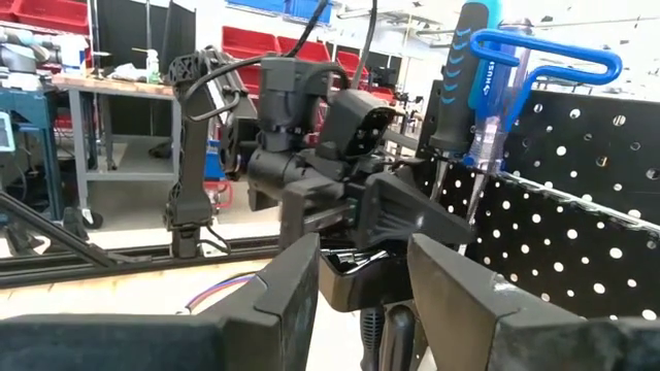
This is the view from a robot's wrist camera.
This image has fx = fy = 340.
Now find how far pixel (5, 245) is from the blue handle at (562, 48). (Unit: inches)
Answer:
Straight line: 36.7 in.
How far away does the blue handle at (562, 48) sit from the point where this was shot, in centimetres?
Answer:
22.1 cm.
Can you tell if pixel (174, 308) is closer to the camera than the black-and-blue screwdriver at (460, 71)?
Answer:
no
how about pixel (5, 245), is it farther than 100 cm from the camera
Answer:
no
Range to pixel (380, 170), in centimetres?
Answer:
Close to 27.5 cm.
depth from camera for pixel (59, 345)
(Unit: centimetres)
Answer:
It's 3.4 cm away.
